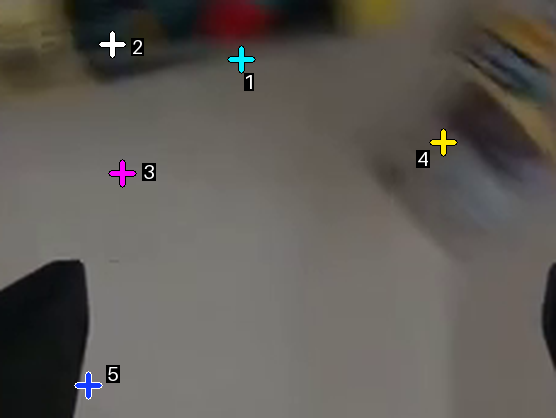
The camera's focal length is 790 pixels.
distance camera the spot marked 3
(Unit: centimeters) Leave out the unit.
20.7

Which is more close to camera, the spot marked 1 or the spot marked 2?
spot marked 2

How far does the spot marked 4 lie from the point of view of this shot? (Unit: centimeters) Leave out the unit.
18.2

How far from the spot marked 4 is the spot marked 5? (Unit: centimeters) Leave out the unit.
12.1

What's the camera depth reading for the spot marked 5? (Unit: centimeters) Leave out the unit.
22.4

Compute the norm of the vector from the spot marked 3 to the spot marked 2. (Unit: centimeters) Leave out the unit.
5.9

